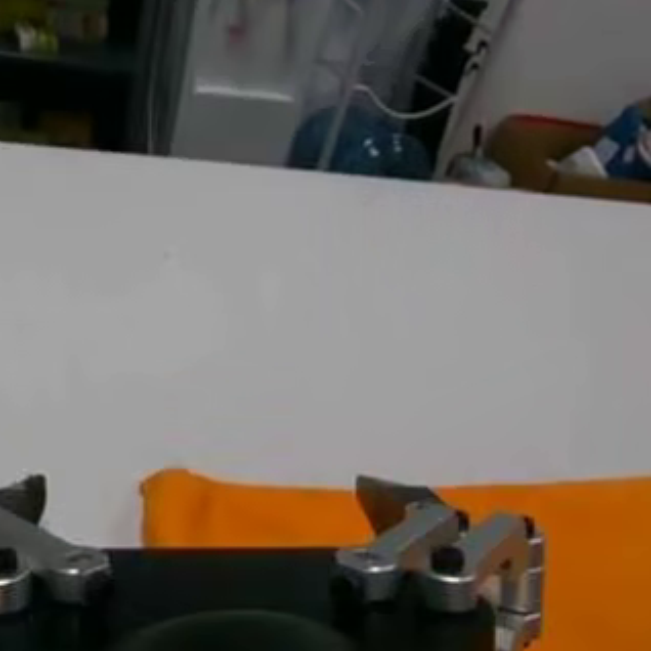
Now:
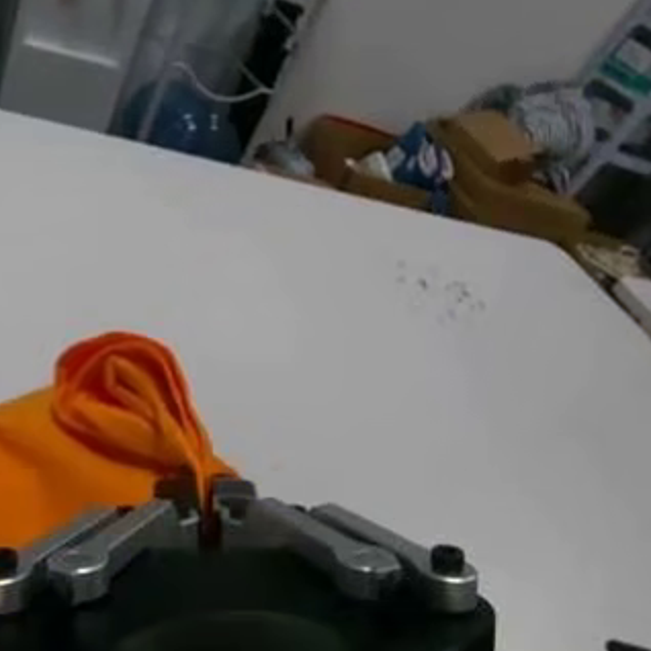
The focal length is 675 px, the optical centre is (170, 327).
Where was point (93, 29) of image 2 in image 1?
[264, 64]
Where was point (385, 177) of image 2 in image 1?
[600, 173]
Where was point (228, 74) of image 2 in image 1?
[401, 88]
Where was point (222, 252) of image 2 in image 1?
[639, 322]
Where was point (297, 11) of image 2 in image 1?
[480, 6]
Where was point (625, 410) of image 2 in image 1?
out of view
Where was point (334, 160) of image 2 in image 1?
[535, 164]
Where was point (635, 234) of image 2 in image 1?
out of view
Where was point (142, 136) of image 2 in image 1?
[322, 165]
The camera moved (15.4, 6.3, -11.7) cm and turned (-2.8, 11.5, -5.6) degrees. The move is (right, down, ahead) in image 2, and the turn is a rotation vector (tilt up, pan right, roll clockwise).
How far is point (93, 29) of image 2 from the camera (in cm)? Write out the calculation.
In image 1: (264, 64)
Lens distortion: small
Corrected for the turn = (264, 64) rotated by (2.8, -11.5, 5.6) degrees = (156, 32)
Parallax in x = 156 - 93 = 63 px
Pixels from centre = 156 - 170 = -14 px
Depth = (focal length · move right - pixels from centre · move ahead) / parallax = (675 · 15.4 - (-14) · (-11.7)) / 63 = (10395 - 163.8) / 63 = 10231.2 / 63 = 162.4 cm
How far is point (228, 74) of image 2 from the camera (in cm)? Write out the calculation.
In image 1: (401, 88)
Lens distortion: small
Corrected for the turn = (401, 88) rotated by (2.8, -11.5, 5.6) degrees = (283, 80)
Parallax in x = 283 - 228 = 55 px
Pixels from centre = 283 - 170 = 113 px
Depth = (focal length · move right - pixels from centre · move ahead) / parallax = (675 · 15.4 - 113 · (-11.7)) / 55 = (10395 - (-1322.1)) / 55 = 11717.1 / 55 = 213.0 cm
